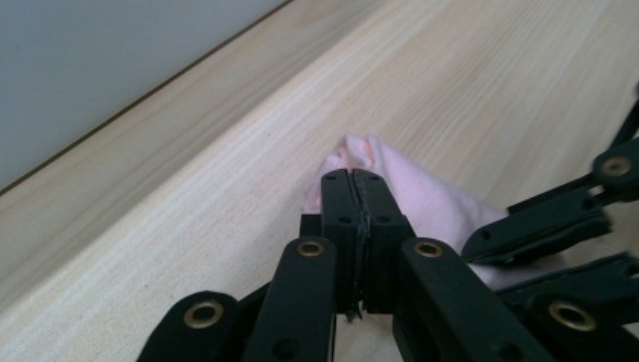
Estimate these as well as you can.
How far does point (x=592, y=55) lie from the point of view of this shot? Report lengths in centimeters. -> Looks like 19.7cm.
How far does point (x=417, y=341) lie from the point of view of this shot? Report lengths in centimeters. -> Looks like 6.3cm.
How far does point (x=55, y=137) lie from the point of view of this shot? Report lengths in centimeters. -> Looks like 13.0cm.
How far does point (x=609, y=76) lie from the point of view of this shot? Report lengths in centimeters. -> Looks like 18.9cm.
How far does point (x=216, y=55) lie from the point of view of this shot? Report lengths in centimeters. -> Looks like 17.4cm.
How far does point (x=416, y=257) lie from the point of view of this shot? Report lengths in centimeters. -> Looks like 6.2cm.
